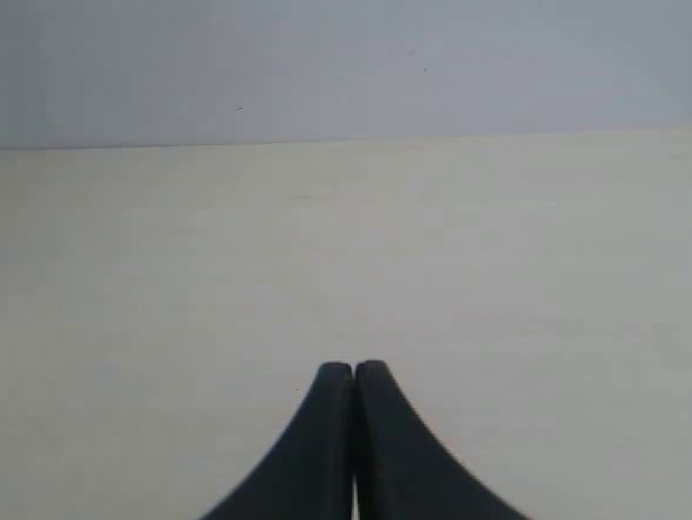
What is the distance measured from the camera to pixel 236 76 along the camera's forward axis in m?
0.648

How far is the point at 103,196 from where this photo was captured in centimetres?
58.3

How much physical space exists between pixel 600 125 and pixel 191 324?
1.724 feet

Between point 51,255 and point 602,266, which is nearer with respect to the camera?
point 602,266

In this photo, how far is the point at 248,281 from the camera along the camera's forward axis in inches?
17.85

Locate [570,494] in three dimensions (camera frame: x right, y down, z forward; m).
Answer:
(0.112, 0.117, 0.297)

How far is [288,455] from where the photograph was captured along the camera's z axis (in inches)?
3.27

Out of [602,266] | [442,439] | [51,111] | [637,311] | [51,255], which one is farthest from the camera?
[51,111]

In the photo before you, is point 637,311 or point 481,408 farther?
point 637,311

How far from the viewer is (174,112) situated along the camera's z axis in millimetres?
675

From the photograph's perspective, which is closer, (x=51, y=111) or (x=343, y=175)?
(x=343, y=175)

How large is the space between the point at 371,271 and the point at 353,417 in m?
0.362

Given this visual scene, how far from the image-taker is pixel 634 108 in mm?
668

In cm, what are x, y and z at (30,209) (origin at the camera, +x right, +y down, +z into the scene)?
(-30.3, -4.8, 56.3)

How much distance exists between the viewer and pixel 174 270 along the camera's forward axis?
1.544 ft

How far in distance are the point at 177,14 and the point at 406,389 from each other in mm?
473

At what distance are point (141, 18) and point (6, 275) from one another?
30.8 centimetres

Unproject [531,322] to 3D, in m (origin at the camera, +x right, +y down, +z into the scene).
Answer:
(0.129, 0.043, 0.405)

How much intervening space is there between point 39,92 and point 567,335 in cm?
61.3

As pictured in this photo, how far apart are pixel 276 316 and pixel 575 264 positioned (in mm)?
237

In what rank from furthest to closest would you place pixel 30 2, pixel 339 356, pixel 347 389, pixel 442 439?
pixel 30 2, pixel 339 356, pixel 442 439, pixel 347 389

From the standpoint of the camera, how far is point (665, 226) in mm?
504

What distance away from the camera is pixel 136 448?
12.95 inches
